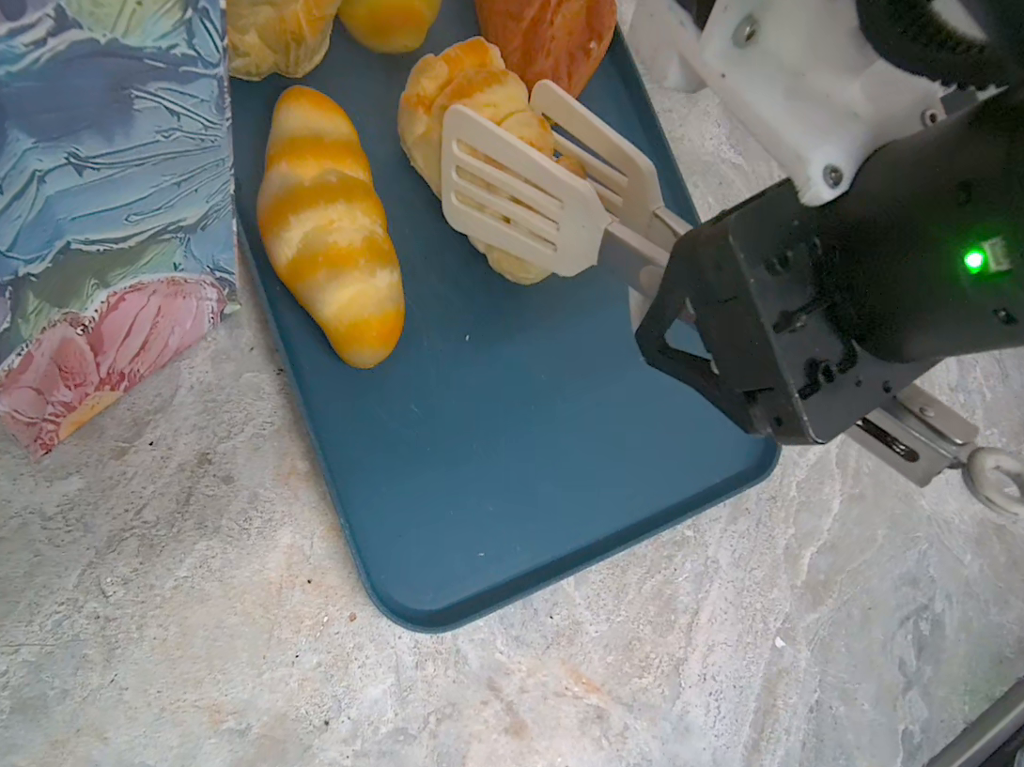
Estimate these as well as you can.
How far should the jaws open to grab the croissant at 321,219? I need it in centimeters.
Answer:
5.7
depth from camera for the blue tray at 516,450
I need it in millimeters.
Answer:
331
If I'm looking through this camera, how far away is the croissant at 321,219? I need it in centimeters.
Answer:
28.3
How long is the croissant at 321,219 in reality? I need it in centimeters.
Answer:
12.9
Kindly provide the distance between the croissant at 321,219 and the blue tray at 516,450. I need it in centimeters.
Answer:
14.2
